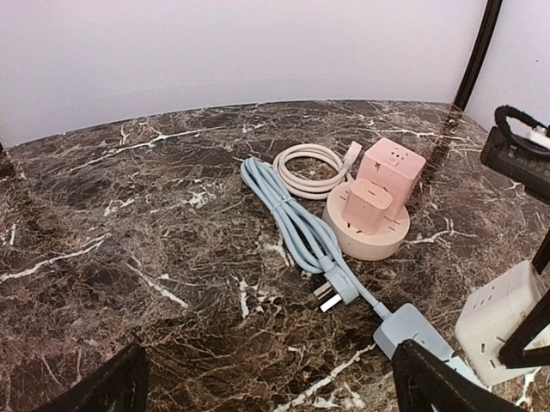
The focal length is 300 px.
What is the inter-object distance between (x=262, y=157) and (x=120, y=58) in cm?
31.6

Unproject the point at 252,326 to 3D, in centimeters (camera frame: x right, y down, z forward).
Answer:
(-1.4, 10.6, 24.9)

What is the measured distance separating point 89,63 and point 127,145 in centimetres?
18.2

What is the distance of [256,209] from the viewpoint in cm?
35.0

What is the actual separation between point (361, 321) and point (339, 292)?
3.8 centimetres

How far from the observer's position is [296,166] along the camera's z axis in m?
0.412

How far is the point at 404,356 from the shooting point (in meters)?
0.085

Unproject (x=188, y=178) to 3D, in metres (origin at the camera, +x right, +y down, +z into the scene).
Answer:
(-0.105, -0.038, 0.381)

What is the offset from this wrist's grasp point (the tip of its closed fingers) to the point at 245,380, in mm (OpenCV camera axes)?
(-21, 88, 121)

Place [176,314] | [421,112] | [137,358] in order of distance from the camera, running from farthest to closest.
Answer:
[421,112], [176,314], [137,358]

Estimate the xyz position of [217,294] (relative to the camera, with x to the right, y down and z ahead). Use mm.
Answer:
(-47, 83, 269)

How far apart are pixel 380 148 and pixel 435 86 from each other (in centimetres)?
56.1

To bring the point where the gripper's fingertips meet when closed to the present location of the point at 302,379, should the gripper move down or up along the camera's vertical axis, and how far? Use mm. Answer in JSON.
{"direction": "down", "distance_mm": 89}

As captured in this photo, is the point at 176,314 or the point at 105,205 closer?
the point at 176,314

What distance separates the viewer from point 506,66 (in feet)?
1.770

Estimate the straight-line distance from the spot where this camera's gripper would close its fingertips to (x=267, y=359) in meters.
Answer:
0.155

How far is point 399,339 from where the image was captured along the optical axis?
8.52 inches

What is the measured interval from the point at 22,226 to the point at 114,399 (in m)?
0.371

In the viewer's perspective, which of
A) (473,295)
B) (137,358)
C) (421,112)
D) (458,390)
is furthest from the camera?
(421,112)

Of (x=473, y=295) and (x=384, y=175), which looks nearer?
(x=473, y=295)

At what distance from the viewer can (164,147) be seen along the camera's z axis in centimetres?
42.9

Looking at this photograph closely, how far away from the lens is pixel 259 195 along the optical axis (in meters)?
0.340

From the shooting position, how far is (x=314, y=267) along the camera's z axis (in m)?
0.287

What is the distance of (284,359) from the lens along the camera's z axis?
0.751ft

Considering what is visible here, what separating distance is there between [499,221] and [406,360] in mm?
422

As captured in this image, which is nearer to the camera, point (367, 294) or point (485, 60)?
point (367, 294)

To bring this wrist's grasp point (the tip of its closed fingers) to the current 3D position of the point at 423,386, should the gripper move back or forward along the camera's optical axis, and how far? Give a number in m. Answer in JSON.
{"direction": "back", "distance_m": 0.022}
